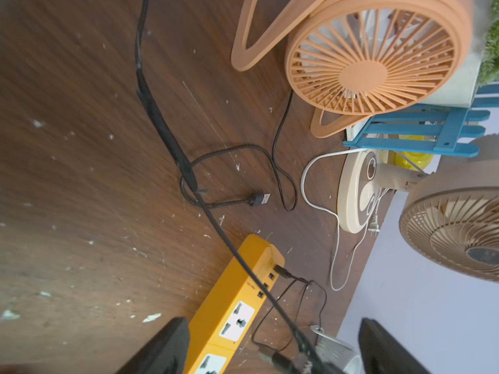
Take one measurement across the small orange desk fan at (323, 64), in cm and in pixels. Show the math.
Actual size ≈ 16.5 cm
Edges: (232, 64), (460, 64)
Size in pixels = 460 - 232 = 228 px
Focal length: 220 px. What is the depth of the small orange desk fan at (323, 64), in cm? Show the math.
Depth = focal length · actual size / size in pixels = 220 · 16.5 / 228 = 15.9 cm
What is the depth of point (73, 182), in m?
0.128
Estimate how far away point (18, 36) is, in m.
0.102
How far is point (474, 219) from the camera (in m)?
0.285
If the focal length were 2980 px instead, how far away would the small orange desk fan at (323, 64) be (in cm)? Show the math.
Depth = focal length · actual size / size in pixels = 2980 · 16.5 / 228 = 215.7 cm
